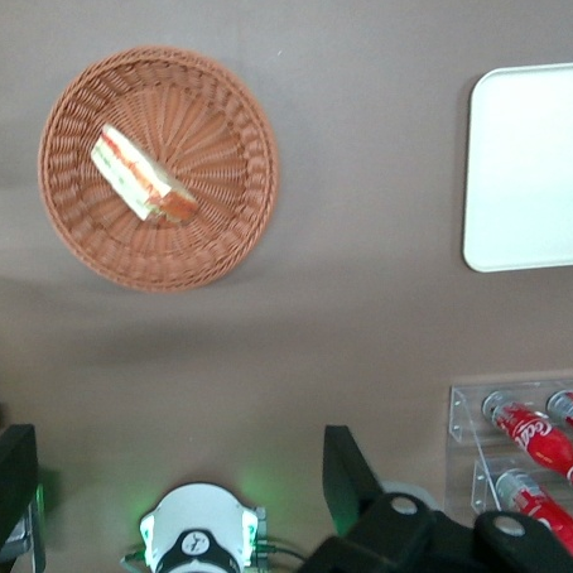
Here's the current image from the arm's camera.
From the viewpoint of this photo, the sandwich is 21 inches away.
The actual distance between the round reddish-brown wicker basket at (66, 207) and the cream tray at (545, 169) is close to 25 inches.
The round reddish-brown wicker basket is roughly 11 inches across.
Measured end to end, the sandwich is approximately 6 inches.
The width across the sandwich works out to 2 inches.
